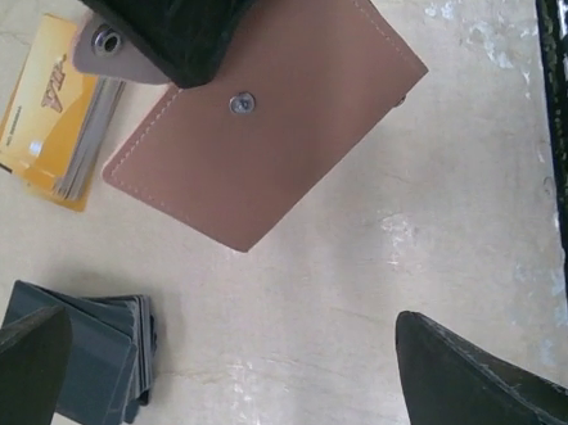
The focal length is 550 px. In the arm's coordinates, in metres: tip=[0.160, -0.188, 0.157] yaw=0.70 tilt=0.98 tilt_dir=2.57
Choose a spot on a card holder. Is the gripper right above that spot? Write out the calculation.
Card holder: at (238, 141)
Where the gripper would land: (356, 303)
Offset right in the image ≈ -0.017 m
Offset up in the image ≈ 0.062 m
Image right, in the arm's axes = (cos(yaw), sin(yaw)) = (cos(0.70), sin(0.70)) = (0.765, 0.644)
Image up, in the arm's axes = (-sin(yaw), cos(yaw)) = (-0.644, 0.765)
Move = offset right · image right + offset up · image up = -0.017 · (0.765, 0.644) + 0.062 · (-0.644, 0.765) = (-0.053, 0.036) m
Target = tip + move = (0.160, -0.188) + (-0.053, 0.036) = (0.107, -0.152) m
Distance to move = √((-0.053)² + 0.036²) = 0.064 m
Lined up (within 0.02 m)? 0.064 ≥ 0.02, so no
